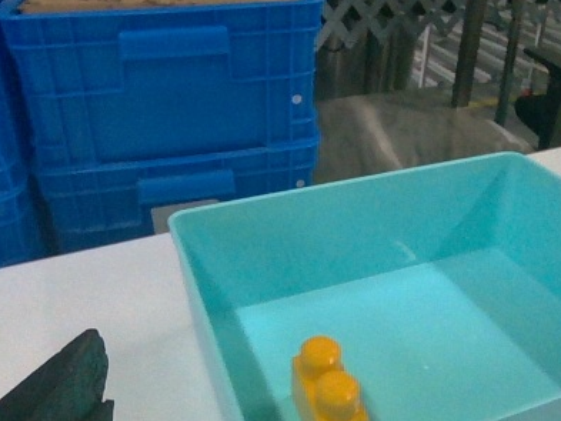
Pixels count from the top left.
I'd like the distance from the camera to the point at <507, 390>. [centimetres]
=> 40.2 centimetres.
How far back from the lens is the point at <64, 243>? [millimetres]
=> 653 millimetres.
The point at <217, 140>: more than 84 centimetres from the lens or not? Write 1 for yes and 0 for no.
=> 0
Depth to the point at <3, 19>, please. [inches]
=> 20.5 inches.
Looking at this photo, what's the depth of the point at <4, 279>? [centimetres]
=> 52.6 centimetres.
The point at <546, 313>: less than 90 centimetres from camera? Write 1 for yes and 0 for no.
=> 1
